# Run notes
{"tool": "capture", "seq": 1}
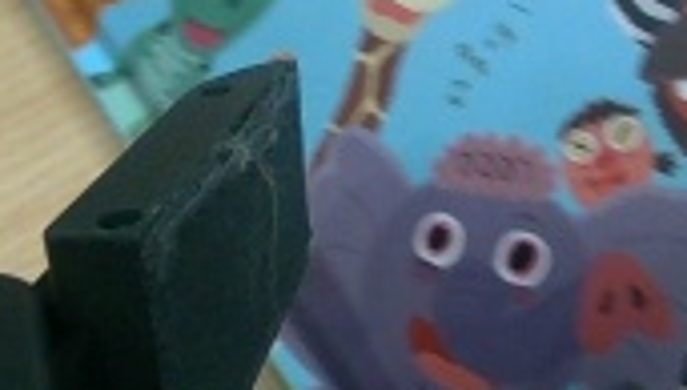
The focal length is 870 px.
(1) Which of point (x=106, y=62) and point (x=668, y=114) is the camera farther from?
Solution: point (x=106, y=62)
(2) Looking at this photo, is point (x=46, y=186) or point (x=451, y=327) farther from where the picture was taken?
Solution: point (x=46, y=186)
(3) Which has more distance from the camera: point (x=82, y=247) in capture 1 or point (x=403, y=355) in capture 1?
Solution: point (x=403, y=355) in capture 1
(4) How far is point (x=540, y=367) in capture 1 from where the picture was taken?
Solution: 14.8 centimetres
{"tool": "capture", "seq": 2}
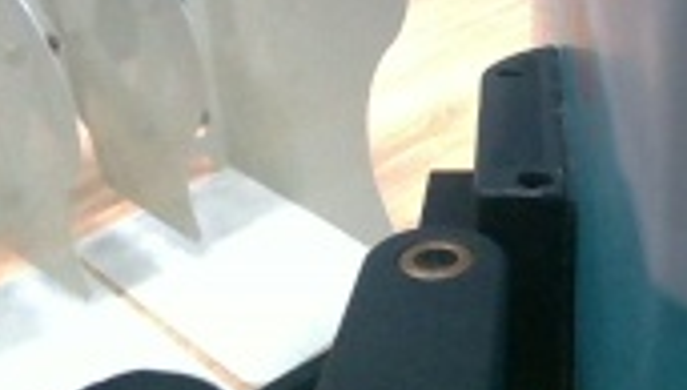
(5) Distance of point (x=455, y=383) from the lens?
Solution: 7.0 centimetres
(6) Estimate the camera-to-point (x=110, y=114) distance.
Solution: 38.1 centimetres
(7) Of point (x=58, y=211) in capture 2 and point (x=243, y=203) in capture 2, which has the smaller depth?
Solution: point (x=58, y=211) in capture 2
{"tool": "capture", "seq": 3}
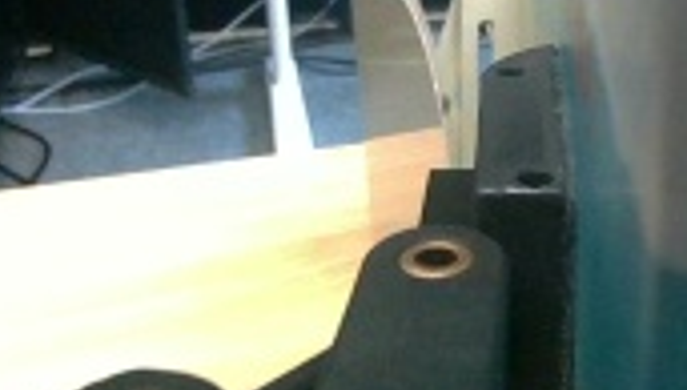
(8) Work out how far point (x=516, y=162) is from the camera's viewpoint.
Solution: 9.6 centimetres
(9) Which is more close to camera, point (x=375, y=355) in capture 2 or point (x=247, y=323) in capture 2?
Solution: point (x=375, y=355) in capture 2
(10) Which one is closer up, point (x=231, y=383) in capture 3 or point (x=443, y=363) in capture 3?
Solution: point (x=443, y=363) in capture 3
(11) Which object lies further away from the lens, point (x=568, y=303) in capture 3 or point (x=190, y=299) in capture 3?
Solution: point (x=190, y=299) in capture 3
